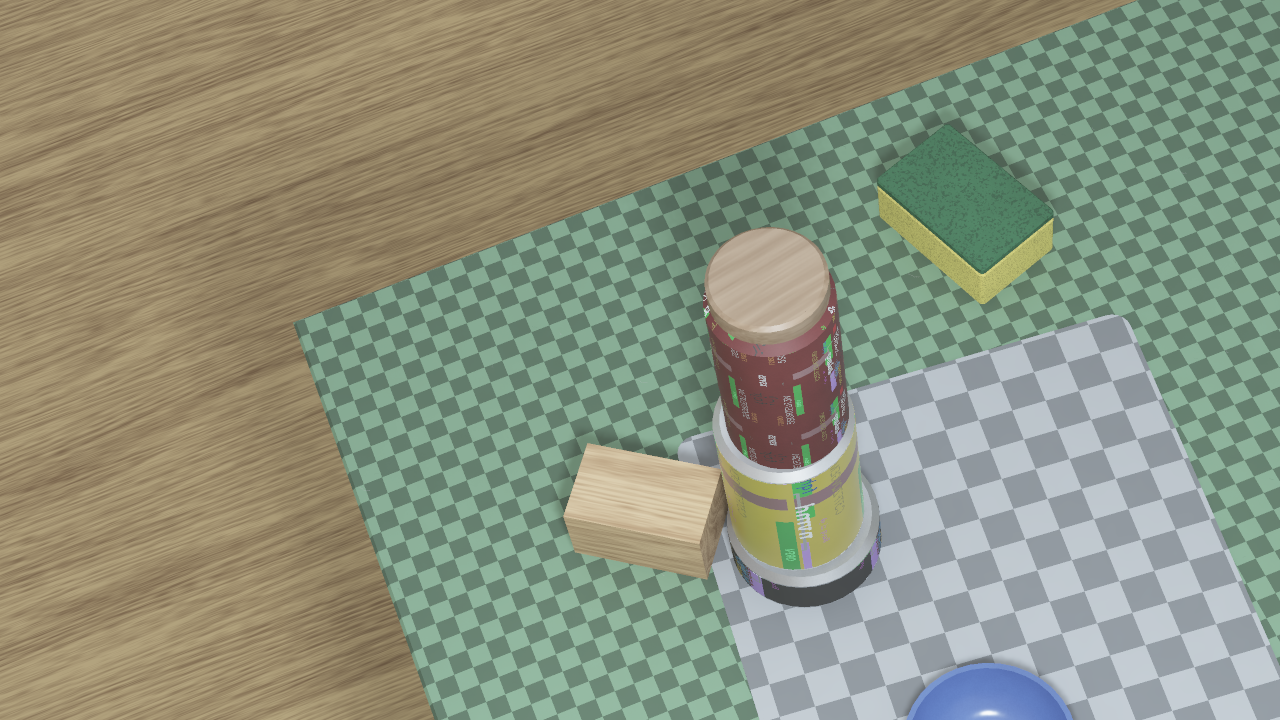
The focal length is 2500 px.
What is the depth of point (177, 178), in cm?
238.6
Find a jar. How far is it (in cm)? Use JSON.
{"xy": [777, 347], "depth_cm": 117.5}
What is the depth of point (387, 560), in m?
1.447
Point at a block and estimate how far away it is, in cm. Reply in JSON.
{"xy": [647, 511], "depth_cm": 138.9}
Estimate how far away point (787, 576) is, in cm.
137.0
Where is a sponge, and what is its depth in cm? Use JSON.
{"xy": [965, 213], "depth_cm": 147.0}
